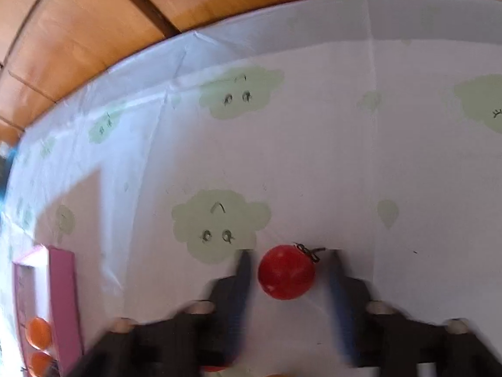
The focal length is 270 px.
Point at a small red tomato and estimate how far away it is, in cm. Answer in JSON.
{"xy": [286, 269], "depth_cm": 10.9}
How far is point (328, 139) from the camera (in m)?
0.143
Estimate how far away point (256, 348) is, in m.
0.123
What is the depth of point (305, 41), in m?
0.168
